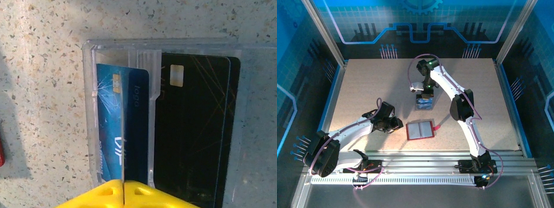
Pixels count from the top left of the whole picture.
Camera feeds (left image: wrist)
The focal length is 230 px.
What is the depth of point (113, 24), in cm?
15.3
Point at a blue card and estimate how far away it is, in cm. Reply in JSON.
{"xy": [131, 127], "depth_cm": 12.1}
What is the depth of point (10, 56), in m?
0.169
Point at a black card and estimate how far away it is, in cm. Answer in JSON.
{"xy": [189, 127], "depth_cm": 11.7}
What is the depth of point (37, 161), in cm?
19.3
